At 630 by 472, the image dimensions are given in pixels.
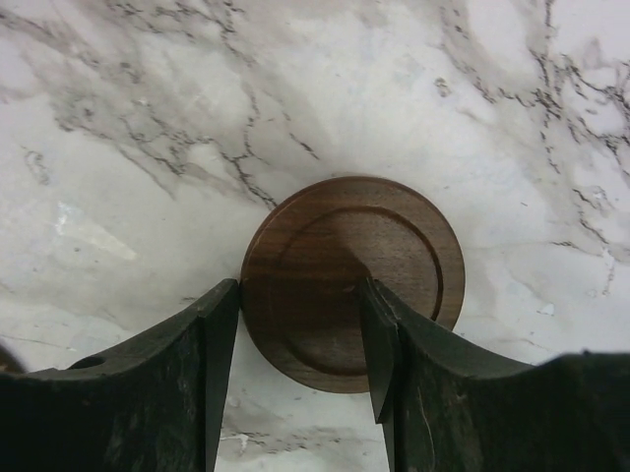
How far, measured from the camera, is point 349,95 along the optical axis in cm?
14.3

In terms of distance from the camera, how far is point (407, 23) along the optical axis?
0.140m

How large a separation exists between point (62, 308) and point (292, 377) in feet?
0.312

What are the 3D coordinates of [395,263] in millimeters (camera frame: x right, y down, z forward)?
(31, 10, 152)

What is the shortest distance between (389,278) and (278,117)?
75mm

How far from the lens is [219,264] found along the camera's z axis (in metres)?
0.151

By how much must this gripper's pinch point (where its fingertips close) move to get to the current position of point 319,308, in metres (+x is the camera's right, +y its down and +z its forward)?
(0.008, 0.010, 0.004)

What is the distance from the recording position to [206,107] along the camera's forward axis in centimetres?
13.9

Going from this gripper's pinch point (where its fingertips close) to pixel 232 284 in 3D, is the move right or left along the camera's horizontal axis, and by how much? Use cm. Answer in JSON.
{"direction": "left", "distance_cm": 2.3}

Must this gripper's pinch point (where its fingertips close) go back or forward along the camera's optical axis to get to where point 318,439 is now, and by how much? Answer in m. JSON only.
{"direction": "forward", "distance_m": 0.023}

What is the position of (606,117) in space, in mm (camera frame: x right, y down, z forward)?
(116, -48, 154)

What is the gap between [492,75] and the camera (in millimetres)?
146

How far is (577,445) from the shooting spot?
0.034 metres

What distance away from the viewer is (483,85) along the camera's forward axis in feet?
0.481

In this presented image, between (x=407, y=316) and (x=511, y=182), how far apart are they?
88mm

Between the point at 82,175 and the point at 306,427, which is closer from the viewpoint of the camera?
the point at 82,175

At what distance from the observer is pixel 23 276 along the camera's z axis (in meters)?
0.146

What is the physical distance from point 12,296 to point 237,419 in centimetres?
10.2

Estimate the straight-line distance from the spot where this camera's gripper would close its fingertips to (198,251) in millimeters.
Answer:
41

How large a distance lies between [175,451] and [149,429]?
0.017 meters

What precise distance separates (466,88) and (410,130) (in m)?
0.026

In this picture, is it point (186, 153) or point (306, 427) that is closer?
point (186, 153)

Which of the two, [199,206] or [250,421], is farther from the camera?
[250,421]

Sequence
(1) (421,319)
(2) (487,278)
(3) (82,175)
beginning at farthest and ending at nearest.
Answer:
(2) (487,278), (3) (82,175), (1) (421,319)

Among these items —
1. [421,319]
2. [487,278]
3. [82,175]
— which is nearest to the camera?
[421,319]

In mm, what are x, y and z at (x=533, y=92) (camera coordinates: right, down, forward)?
(84, -56, 149)

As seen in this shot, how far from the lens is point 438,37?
0.465 feet
